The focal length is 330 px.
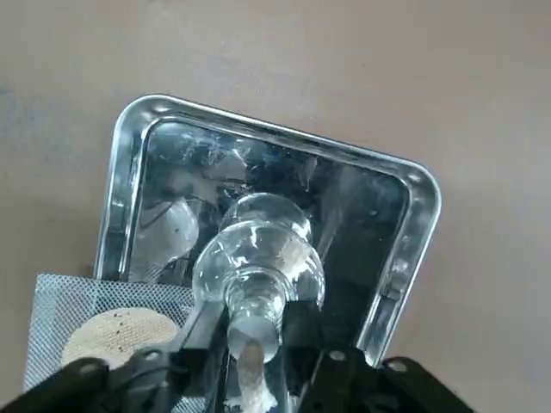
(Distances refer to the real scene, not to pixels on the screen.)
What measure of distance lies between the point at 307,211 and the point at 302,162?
0.034 meters

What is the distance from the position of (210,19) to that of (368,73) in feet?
0.338

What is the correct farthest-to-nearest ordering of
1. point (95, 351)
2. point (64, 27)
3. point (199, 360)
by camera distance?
point (95, 351) → point (64, 27) → point (199, 360)

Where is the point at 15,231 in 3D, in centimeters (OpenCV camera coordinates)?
(-18.6, 1.6, 23.4)

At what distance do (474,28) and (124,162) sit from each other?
0.234 metres

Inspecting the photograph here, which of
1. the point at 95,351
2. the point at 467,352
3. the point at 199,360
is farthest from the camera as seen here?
the point at 467,352

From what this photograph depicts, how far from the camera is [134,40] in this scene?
8.08 inches

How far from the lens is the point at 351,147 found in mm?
208

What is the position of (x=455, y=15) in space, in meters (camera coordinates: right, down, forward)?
(0.108, -0.119, 0.201)

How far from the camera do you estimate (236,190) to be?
0.226m

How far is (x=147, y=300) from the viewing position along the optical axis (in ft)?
0.761

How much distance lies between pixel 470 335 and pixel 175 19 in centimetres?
30.3

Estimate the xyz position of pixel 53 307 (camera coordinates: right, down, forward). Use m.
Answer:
(-0.145, 0.063, 0.214)

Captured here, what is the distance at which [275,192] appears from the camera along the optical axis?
0.743 feet

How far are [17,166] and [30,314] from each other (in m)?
0.112

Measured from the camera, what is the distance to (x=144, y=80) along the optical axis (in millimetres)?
210

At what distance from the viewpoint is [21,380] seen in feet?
0.860

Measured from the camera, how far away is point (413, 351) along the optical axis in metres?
0.255

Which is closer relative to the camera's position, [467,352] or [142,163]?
[142,163]

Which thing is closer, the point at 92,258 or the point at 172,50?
the point at 172,50

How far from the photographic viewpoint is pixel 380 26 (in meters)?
0.203

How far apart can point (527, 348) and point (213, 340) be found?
0.266 m

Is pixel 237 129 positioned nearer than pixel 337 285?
Yes
